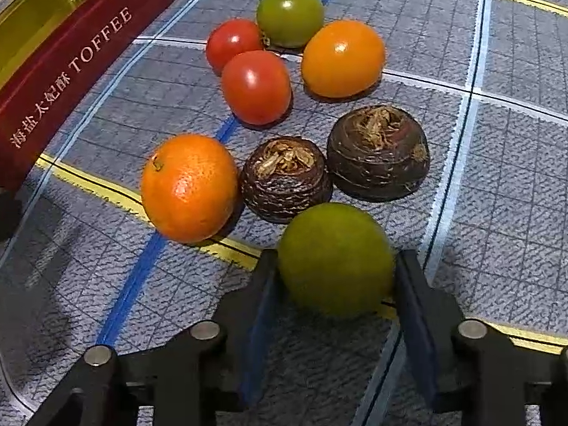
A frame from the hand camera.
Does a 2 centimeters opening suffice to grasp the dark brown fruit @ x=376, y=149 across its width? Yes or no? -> No.
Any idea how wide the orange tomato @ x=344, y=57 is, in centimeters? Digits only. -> 3.7
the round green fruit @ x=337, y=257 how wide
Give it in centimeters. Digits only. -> 3.4
